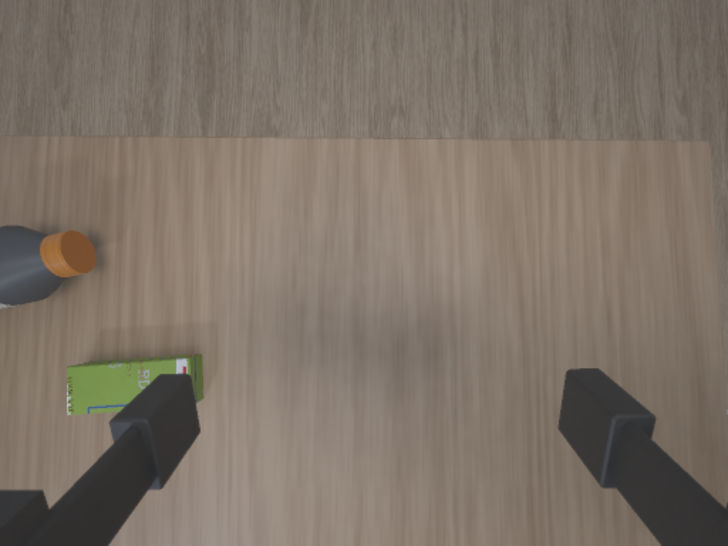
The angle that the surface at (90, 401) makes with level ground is 0°.
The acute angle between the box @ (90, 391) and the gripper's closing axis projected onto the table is 3°.
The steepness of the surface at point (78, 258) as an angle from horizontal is 90°.
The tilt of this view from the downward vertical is 4°.
